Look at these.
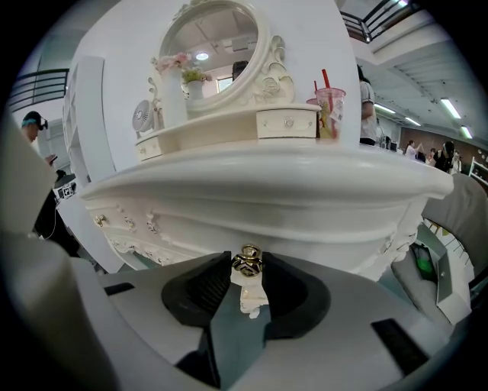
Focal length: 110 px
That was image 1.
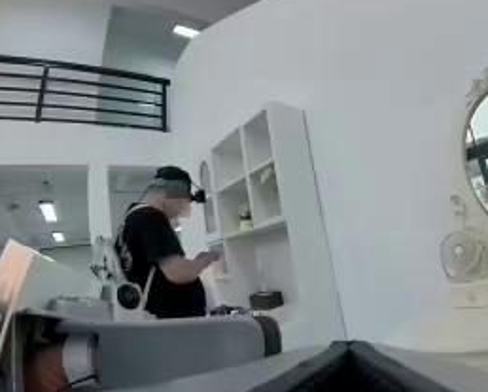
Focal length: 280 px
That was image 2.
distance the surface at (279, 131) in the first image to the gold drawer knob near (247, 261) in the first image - 32.0cm.
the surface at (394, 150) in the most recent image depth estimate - 112.5cm.
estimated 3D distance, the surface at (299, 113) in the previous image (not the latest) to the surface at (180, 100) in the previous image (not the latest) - 41.5cm.
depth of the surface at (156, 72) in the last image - 413.8cm.
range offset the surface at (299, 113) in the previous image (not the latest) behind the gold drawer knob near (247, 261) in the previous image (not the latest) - 15.6cm.
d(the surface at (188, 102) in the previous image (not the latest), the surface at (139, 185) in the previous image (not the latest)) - 47.2cm.
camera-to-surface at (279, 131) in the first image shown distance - 29.0cm.
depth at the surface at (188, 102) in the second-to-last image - 36.6cm.
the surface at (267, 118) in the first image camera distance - 28.2cm.
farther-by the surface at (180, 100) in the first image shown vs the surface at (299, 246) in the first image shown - 23.1cm.
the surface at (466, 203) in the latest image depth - 82.2cm.
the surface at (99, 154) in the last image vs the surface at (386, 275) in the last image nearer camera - The surface at (386, 275) in the last image.
